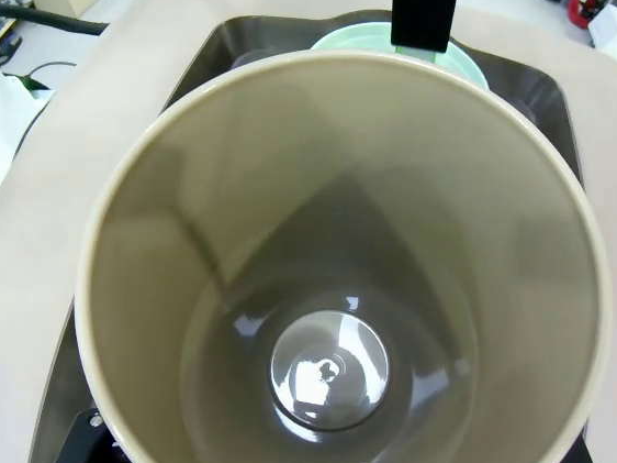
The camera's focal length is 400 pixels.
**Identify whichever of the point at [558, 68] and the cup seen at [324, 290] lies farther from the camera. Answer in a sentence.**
Of the point at [558, 68] and the cup seen at [324, 290], the one farther from the camera is the point at [558, 68].

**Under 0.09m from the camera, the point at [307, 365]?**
Nope

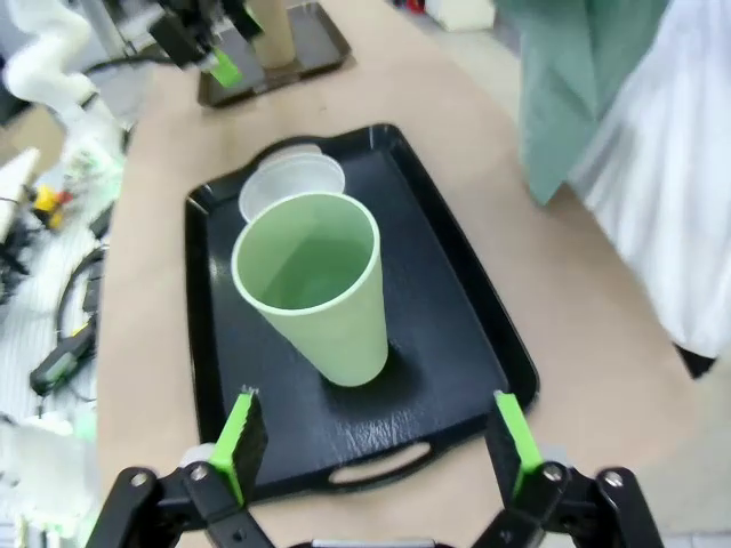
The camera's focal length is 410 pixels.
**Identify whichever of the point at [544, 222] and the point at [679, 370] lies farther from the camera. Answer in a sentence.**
Of the point at [544, 222] and the point at [679, 370], the one farther from the camera is the point at [544, 222].

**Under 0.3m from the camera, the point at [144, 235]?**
Nope

